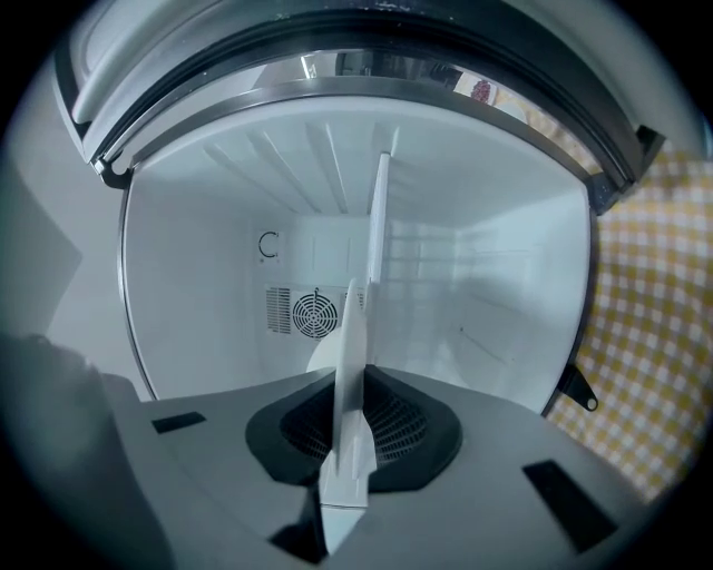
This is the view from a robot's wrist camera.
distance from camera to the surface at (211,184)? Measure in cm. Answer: 13 cm.
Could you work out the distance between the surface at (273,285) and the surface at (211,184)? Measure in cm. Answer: 19 cm.
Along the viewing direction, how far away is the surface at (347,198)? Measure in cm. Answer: 19 cm.
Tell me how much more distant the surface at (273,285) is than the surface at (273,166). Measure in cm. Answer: 17 cm.
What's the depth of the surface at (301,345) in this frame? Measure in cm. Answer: 30 cm.
